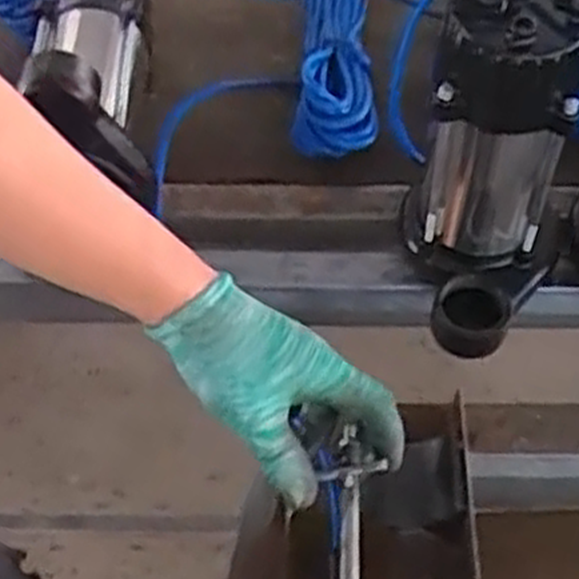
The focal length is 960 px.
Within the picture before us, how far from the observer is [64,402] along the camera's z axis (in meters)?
1.649

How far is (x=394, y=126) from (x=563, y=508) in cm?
33.5

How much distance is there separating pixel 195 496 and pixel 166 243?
109.5cm

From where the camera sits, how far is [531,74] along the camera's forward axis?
558 millimetres

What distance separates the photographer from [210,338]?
53.9 centimetres

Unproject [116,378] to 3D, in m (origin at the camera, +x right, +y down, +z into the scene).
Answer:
(-0.295, 0.152, 1.643)

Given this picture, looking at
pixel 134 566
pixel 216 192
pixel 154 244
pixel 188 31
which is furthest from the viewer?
pixel 134 566

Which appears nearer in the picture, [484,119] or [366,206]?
[484,119]

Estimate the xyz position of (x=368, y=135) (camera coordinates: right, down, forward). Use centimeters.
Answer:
(6.5, -12.6, 78.9)

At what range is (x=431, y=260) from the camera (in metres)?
0.737

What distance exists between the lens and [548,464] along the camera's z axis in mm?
679

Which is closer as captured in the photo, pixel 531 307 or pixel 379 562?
pixel 379 562

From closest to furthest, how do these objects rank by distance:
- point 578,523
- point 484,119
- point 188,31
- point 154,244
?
1. point 154,244
2. point 484,119
3. point 578,523
4. point 188,31

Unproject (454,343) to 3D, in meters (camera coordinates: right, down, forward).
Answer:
(0.122, 0.040, 0.705)

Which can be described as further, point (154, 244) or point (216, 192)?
point (216, 192)

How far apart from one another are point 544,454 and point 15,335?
4.169 feet

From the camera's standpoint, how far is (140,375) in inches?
64.09

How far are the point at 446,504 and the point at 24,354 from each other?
122.7 cm

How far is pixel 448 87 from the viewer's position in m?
0.598

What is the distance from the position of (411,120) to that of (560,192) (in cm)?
13.9

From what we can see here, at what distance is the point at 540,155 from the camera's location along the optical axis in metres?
0.697

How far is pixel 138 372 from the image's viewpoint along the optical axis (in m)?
1.630

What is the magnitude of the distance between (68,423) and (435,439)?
3.570 feet
